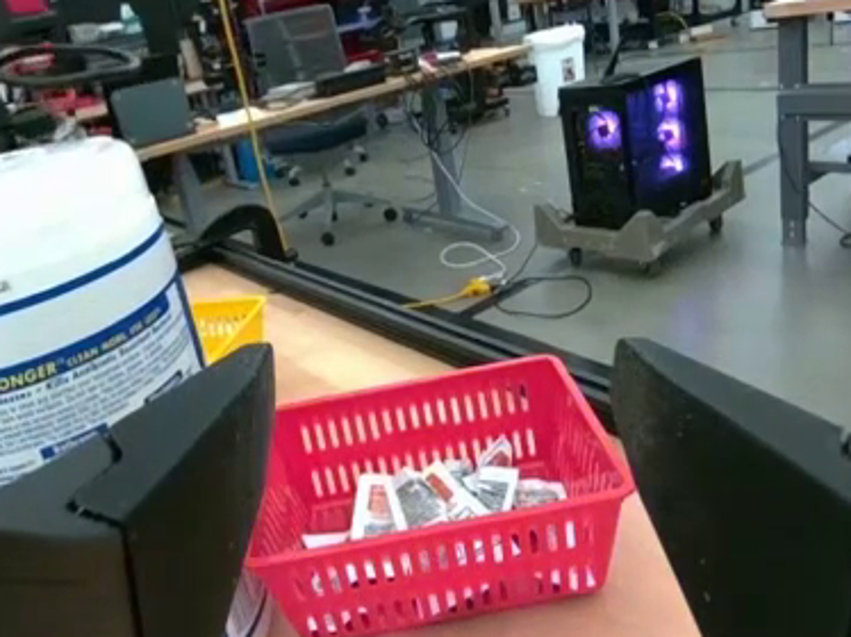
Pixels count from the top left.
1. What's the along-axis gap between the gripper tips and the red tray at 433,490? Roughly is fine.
0.18 metres
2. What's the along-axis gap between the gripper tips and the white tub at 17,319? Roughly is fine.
0.06 metres
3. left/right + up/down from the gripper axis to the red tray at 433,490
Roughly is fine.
0.02 metres right, then 0.17 metres down
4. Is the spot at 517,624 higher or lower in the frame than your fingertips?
lower
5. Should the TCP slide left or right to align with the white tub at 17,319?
left
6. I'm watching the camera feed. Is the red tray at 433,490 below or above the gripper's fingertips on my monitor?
below
